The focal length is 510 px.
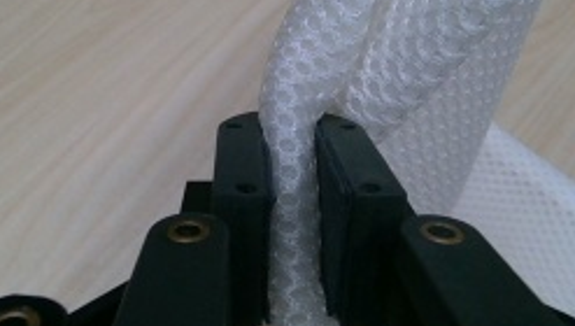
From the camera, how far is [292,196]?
0.100 metres

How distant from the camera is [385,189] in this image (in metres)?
0.081

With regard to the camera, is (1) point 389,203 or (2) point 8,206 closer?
(1) point 389,203

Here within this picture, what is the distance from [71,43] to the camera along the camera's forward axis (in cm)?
25.1

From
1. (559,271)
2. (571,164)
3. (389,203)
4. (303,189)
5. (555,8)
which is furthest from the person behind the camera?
(555,8)

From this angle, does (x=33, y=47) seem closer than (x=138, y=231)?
No

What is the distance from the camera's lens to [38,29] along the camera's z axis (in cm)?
25.4

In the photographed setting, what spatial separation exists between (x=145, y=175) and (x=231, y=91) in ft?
0.192

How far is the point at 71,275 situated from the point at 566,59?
259 millimetres

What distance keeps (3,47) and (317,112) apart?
0.212 m

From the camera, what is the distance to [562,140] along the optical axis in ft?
0.798

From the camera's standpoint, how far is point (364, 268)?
83 mm

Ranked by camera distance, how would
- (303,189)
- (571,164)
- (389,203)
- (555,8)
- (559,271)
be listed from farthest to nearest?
(555,8) > (571,164) > (559,271) > (303,189) > (389,203)

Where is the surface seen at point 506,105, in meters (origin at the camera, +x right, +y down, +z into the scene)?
(0.105, -0.028, 0.250)

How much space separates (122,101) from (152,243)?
0.598ft

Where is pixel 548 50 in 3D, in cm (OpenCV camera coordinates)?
(13.4, -5.8, 26.9)

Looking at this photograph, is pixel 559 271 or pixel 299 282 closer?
pixel 299 282

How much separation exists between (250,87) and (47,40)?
0.108 meters

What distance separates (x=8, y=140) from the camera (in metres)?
0.223

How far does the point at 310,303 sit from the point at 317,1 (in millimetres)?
60

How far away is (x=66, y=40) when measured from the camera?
9.90 inches

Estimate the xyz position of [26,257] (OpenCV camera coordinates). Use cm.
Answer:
(-10.7, 3.9, 20.0)

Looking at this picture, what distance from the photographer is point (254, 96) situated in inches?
9.58
